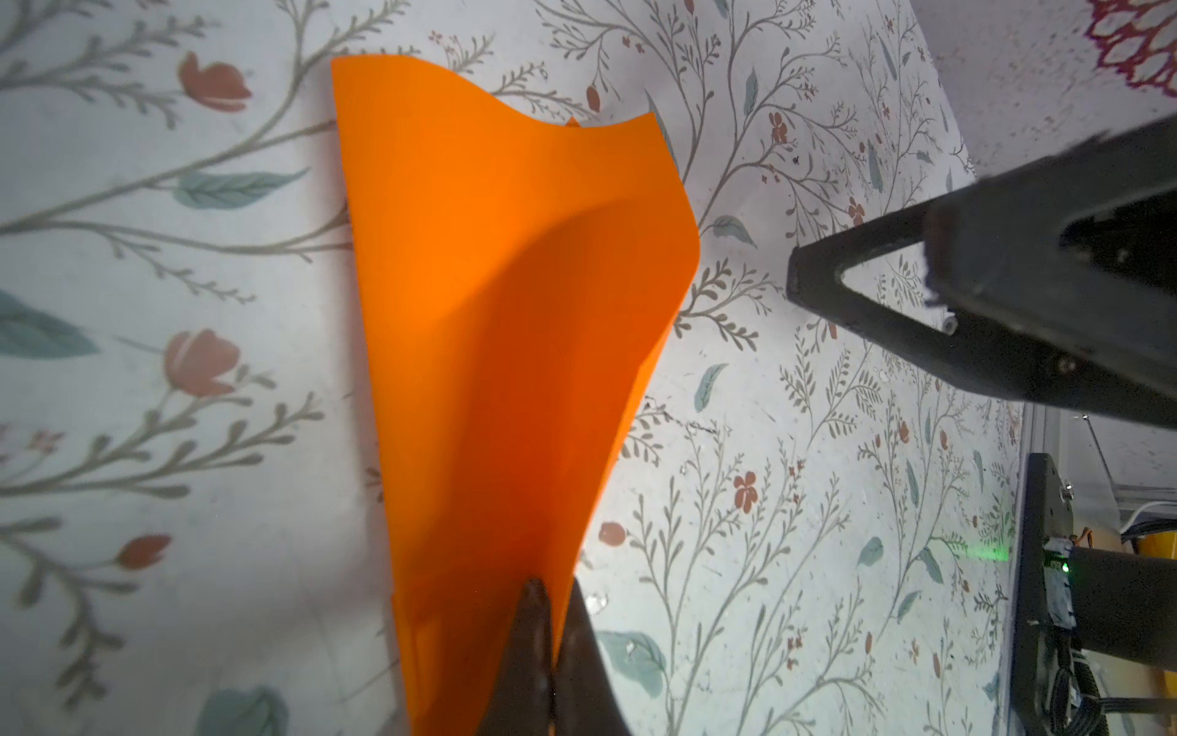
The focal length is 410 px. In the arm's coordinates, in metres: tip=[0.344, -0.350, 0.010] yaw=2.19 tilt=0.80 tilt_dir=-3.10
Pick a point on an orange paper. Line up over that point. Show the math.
Orange paper: at (525, 226)
Where the gripper would land: (529, 589)
Offset right in the picture ≈ -0.004 m
Offset up in the picture ≈ 0.090 m
Picture right, in the arm's axes = (cos(yaw), sin(yaw)) = (cos(2.19), sin(2.19)) = (-0.580, 0.814)
Picture up, in the arm's axes = (-sin(yaw), cos(yaw)) = (-0.814, -0.580)
Move = offset right × picture right + offset up × picture up = -0.004 × (-0.580, 0.814) + 0.090 × (-0.814, -0.580) = (-0.071, -0.055) m
Target = tip + move = (0.344, -0.350) + (-0.071, -0.055) = (0.273, -0.405) m
Distance to move = √((-0.071)² + (-0.055)²) = 0.090 m
Lined up before moving (within 0.02 m)? 0.090 ≥ 0.02, so no
